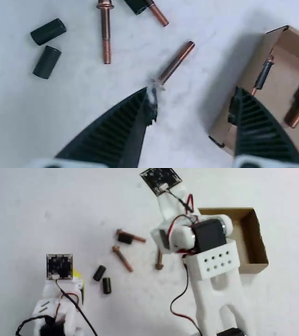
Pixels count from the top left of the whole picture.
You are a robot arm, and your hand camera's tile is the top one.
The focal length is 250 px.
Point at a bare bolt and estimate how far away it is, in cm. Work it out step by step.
Pixel: (175, 61)
Opposite edges: (159, 81), (192, 41)
Size in pixels = sqrt((192 - 159)**2 + (81 - 41)**2) = 52 px
Real size ~ 6.1 cm
Depth = focal length * real size / size in pixels = 250 * 6.1 / 52 = 29.3 cm
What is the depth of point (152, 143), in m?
0.287
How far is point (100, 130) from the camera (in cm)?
9.5
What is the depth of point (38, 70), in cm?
26.9
